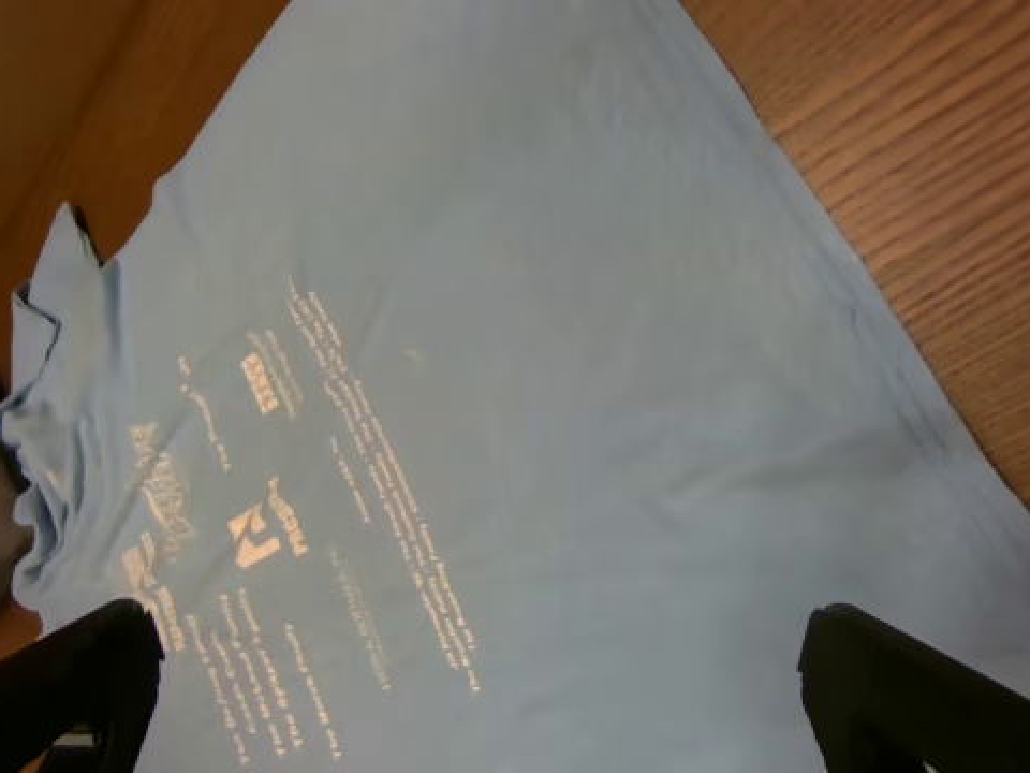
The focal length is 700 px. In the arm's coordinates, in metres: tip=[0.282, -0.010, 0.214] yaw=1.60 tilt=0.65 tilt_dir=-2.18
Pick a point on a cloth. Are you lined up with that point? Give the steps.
Cloth: pixel (477, 415)
Going straight down, the gripper lands at: (765, 445)
Offset right in the image ≈ -0.142 m
Offset up in the image ≈ 0.003 m
Image right, in the arm's axes = (cos(yaw), sin(yaw)) = (cos(1.60), sin(1.60)) = (-0.029, 1.000)
Image up, in the arm's axes = (-sin(yaw), cos(yaw)) = (-1.000, -0.029)
Move = offset right × image right + offset up × image up = -0.142 × (-0.029, 1.000) + 0.003 × (-1.000, -0.029) = (0.001, -0.142) m
Target = tip + move = (0.282, -0.010) + (0.001, -0.142) = (0.283, -0.152) m
Length of the move = √(0.001² + (-0.142)²) = 0.142 m
Lined up (within 0.02 m)? 0.142 ≥ 0.02, so no
